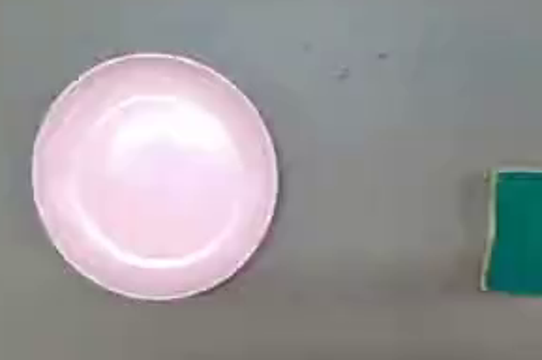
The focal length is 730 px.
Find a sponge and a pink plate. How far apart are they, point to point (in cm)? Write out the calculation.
Sponge: at (533, 201), depth ≈ 59.1 cm
Pink plate: at (154, 164), depth ≈ 60.4 cm
Gap in the image plane ≈ 31.3 cm
Depth gap = 60.4 - 59.1 = 1.3 cm
Distance = √(gap in the image plane² + depth gap²) = √(31.3² + 1.3²) = 31.3 cm
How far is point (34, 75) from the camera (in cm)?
59.6
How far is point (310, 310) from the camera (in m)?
0.627
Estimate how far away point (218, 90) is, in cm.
58.6
